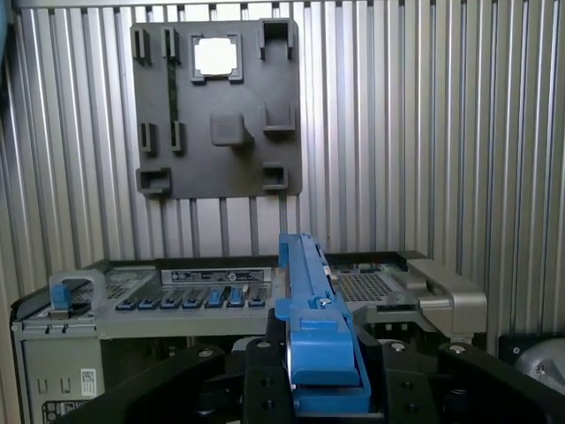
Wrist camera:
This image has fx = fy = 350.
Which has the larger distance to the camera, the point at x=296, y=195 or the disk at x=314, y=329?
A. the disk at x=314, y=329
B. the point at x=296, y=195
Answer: B
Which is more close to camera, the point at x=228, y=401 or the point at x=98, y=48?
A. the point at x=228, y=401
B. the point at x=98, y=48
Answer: A
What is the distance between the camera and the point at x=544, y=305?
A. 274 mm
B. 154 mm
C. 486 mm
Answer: C
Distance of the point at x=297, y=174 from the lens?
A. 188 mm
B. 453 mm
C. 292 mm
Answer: B
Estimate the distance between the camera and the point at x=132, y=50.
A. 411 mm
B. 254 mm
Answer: A
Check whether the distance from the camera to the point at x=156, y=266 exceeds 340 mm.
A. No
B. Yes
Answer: B
